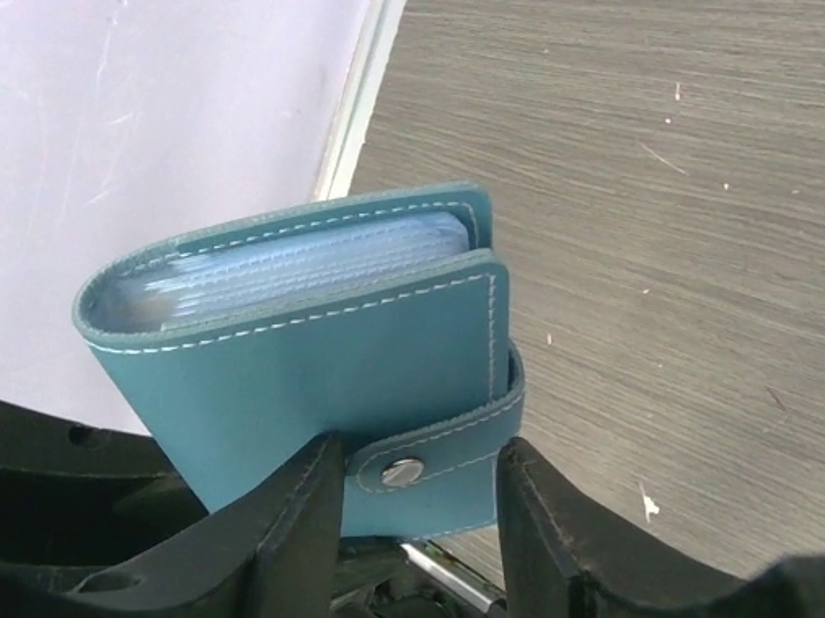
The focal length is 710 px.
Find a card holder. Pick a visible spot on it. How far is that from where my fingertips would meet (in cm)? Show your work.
Where the fingertips would meet: pixel (415, 453), depth ≈ 14.9 cm
Card holder: pixel (307, 322), depth ≈ 11.8 cm
Ahead = object depth - fingertip depth = 11.8 - 14.9 = -3.1 cm
Right of the fingertips ≈ -1.8 cm
Down from the fingertips ≈ -2.6 cm
Total distance = √(ahead² + right² + down²) = √((-3.1)² + (-1.8)² + (-2.6)²) = 4.4 cm
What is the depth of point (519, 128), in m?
0.48
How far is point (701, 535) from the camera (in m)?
0.39
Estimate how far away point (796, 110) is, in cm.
37.4
